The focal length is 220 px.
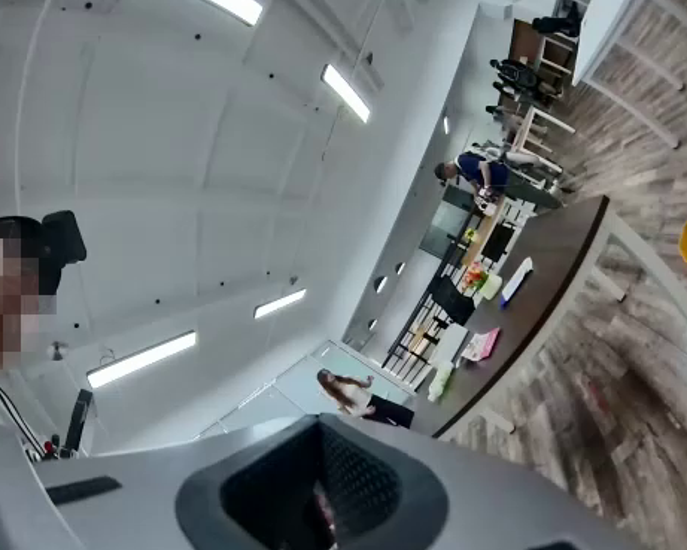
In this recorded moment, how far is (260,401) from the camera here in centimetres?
310.0

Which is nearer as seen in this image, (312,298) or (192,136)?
(192,136)

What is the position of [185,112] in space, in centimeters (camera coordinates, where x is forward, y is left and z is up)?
(190.3, 167.3, 188.1)

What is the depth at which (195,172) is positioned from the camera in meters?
2.366

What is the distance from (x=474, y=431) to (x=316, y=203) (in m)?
4.724

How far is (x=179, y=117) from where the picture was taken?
1875 millimetres

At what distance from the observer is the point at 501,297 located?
3.228ft

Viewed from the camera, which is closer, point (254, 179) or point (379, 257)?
point (254, 179)

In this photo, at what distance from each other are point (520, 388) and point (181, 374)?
4385mm

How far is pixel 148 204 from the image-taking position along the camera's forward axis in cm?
200.3

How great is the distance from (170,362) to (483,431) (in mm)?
4279

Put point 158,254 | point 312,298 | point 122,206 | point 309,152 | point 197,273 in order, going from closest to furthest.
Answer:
point 122,206
point 158,254
point 197,273
point 309,152
point 312,298

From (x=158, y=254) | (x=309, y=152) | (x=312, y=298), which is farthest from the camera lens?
(x=312, y=298)

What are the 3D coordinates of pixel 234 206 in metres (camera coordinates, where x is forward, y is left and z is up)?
(3.105, 1.598, 1.064)

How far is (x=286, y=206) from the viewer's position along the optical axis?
409.0 cm

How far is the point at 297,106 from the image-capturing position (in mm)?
3100

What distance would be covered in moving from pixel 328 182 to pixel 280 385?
423.0 centimetres

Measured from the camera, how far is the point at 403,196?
4.420 metres

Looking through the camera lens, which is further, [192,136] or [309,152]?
[309,152]

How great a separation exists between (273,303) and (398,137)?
157.93 inches

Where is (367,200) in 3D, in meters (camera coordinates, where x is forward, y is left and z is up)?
(4.728, -0.514, 1.576)

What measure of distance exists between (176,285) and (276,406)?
2.450 metres

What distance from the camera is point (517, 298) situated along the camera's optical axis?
80.0 centimetres
